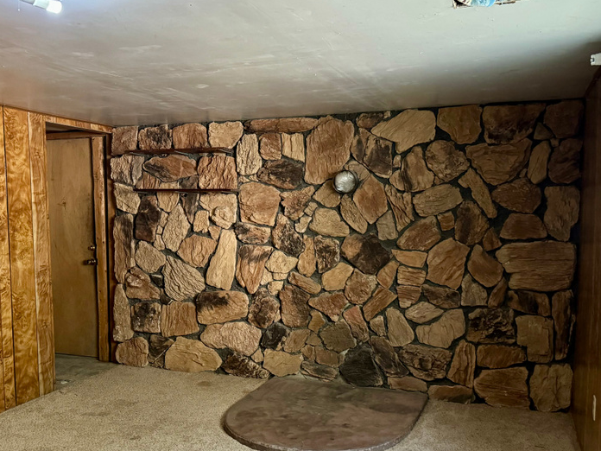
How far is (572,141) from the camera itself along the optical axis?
3455 mm

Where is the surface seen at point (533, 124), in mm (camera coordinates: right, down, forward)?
(1381, -595, 3519)

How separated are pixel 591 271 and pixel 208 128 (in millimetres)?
2667

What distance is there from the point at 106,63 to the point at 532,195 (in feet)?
8.29

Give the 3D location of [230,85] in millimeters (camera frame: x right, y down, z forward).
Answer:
(-357, -705, 2915)

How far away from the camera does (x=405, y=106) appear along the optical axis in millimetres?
3653

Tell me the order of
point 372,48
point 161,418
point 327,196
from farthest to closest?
point 327,196, point 161,418, point 372,48

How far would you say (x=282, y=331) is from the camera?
162 inches

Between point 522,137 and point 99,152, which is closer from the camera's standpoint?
point 522,137

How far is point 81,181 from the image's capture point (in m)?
4.57

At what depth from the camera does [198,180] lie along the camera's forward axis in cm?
426

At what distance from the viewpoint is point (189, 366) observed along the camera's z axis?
4.34 meters

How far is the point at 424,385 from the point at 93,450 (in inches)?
81.9

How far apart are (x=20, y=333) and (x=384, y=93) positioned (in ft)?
8.68

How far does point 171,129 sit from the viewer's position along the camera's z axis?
430 cm

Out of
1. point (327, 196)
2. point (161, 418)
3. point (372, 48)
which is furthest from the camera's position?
point (327, 196)

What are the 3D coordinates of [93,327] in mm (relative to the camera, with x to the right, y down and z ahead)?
(-1718, 849, 4661)

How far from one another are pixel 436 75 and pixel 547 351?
1.85m

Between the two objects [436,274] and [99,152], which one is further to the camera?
[99,152]

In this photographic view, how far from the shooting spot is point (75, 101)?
10.9ft

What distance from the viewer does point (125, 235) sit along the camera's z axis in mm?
4457

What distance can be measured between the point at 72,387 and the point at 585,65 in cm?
360

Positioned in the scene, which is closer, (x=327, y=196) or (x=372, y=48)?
(x=372, y=48)
